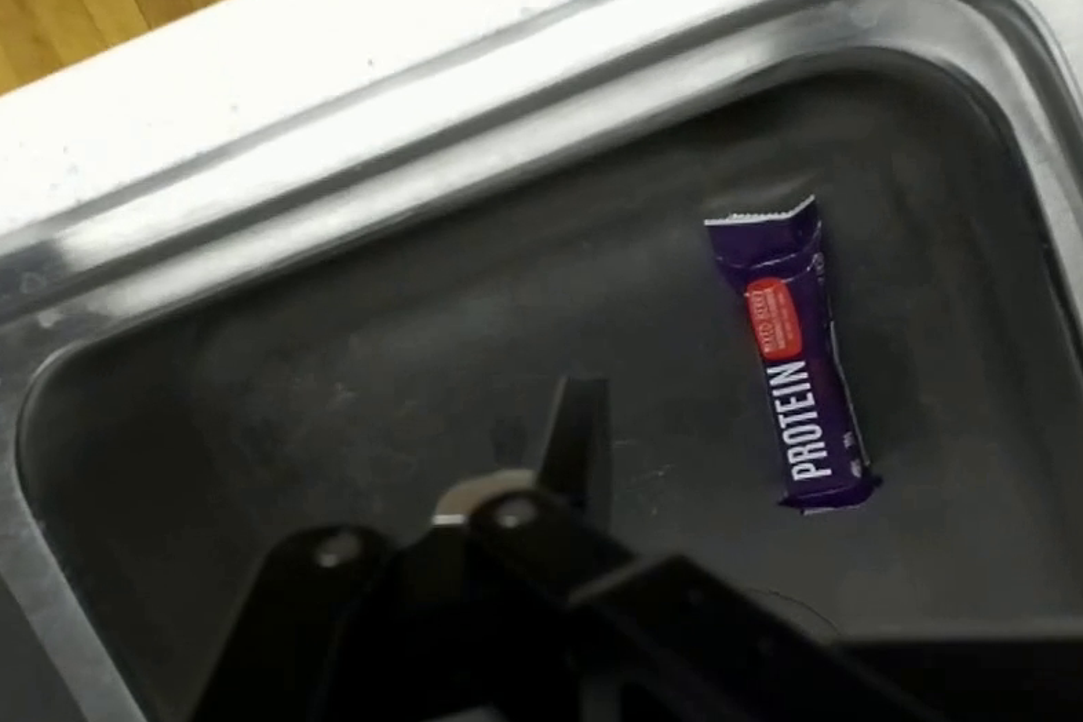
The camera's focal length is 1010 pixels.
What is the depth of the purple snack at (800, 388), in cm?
46.3
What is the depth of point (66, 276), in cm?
32.7
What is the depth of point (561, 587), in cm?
10.0
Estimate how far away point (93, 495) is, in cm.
37.9
